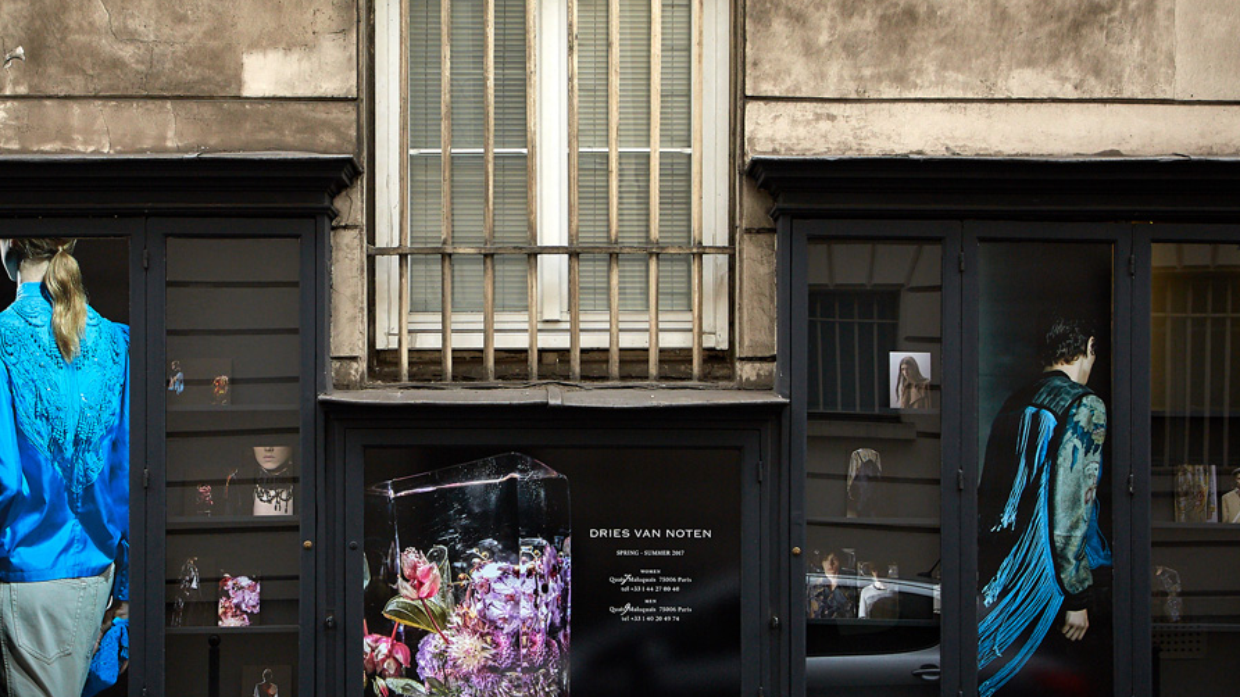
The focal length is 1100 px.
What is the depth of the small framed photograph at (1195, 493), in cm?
563.7
